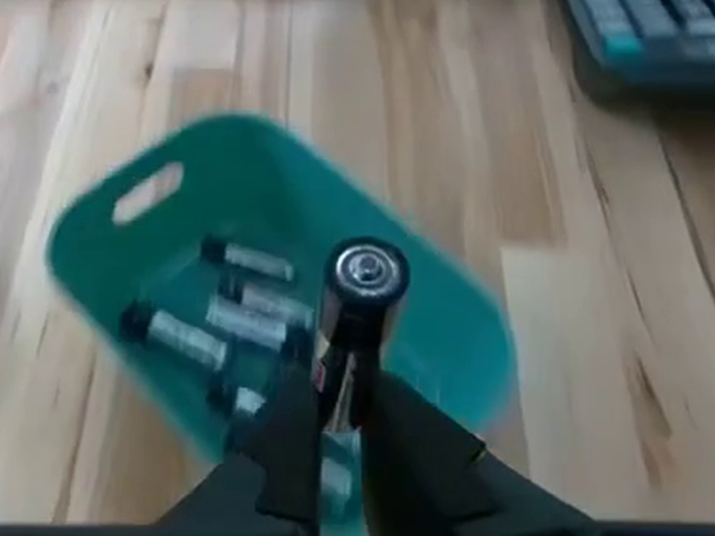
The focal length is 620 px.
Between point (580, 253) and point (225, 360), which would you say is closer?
point (225, 360)

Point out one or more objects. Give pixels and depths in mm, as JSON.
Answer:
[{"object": "dark battery", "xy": [362, 291], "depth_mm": 80}, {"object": "light batteries", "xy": [246, 327], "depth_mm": 254}]

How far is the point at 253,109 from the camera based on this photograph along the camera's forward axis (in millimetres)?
326

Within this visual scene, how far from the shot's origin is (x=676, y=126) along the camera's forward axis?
1.096 ft

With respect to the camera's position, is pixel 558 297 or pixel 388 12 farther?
pixel 388 12

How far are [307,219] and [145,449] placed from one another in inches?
4.56

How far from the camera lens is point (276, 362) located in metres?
0.247

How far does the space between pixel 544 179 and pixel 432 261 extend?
12.0 cm

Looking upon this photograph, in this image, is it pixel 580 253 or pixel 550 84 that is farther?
pixel 550 84

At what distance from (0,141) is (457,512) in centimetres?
32.7

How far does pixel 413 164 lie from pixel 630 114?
118 millimetres

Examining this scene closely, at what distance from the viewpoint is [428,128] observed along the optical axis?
0.326m

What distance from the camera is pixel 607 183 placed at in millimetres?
313

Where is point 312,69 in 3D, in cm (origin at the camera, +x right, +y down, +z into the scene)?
(-2.6, -10.9, 34.4)

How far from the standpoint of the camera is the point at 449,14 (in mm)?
372

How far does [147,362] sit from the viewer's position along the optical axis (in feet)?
0.781

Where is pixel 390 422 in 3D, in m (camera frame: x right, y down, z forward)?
(0.004, 0.021, 0.083)

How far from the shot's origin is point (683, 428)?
0.253 metres
